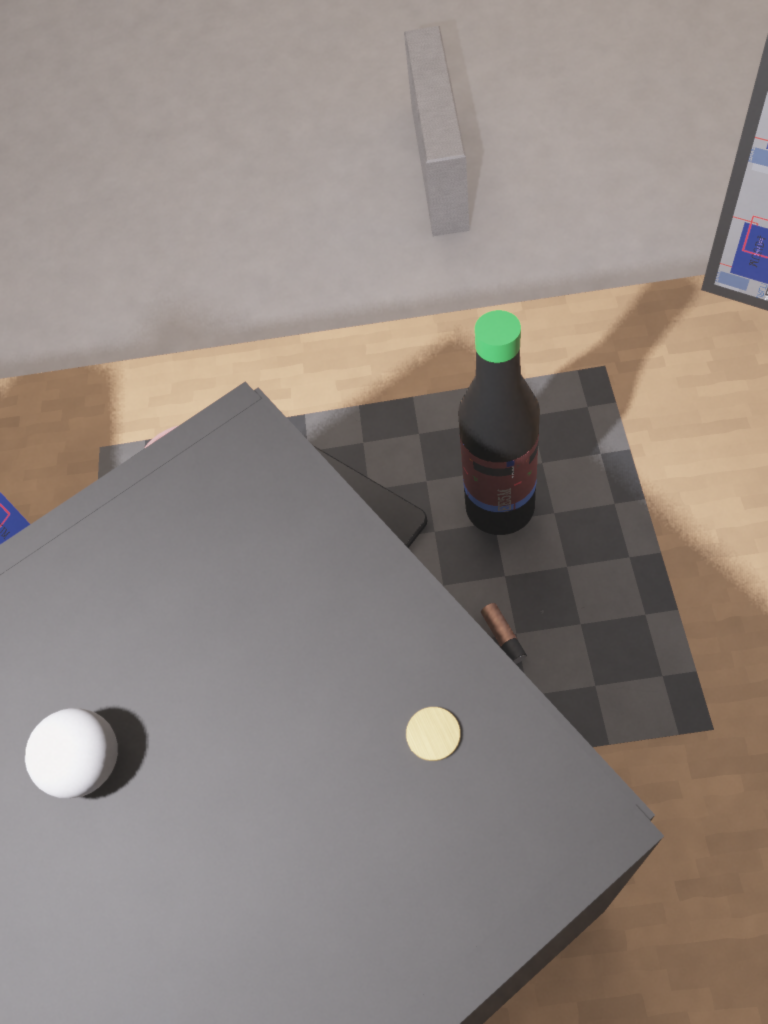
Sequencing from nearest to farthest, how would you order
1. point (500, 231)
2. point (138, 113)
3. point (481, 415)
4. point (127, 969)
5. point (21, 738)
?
point (127, 969) < point (21, 738) < point (481, 415) < point (500, 231) < point (138, 113)

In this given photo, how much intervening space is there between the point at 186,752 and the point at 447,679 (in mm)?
128

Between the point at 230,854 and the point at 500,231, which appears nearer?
the point at 230,854

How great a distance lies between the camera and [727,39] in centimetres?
240.5

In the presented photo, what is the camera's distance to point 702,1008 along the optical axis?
0.596 meters

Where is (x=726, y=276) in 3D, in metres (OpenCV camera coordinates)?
(0.263, -0.181, 0.705)

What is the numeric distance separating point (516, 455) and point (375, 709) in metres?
0.298

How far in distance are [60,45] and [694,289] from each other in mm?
2535

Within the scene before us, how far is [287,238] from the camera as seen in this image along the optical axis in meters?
2.230

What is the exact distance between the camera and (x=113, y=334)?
2.141 metres

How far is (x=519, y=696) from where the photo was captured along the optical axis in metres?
0.428

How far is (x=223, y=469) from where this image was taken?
0.511 metres

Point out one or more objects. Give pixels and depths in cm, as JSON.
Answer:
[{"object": "coin", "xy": [433, 734], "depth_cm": 42.2}, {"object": "ball", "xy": [71, 753], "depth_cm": 40.1}]

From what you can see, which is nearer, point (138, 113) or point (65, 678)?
point (65, 678)

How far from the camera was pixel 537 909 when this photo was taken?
38.2 cm

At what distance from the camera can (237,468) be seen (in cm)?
51.1

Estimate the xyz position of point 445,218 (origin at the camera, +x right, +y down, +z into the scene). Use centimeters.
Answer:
(14.2, -68.0, 212.8)

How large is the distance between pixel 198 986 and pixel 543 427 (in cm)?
57.0
